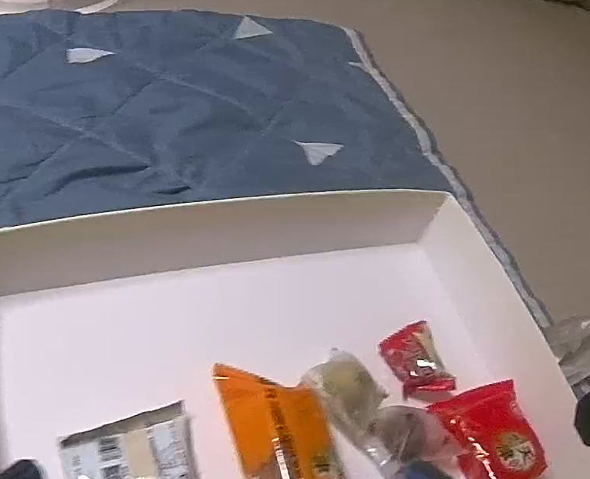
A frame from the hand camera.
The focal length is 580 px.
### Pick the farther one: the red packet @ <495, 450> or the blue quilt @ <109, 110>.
blue quilt

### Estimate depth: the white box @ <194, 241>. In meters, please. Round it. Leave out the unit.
0.34

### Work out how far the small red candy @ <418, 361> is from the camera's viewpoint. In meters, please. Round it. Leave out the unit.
0.33

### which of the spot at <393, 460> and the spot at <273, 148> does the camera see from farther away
spot at <273, 148>

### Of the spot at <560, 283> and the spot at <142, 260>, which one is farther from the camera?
spot at <560, 283>

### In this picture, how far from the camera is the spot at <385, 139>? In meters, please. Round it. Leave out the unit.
0.51

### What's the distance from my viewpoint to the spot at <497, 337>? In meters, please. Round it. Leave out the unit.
0.36

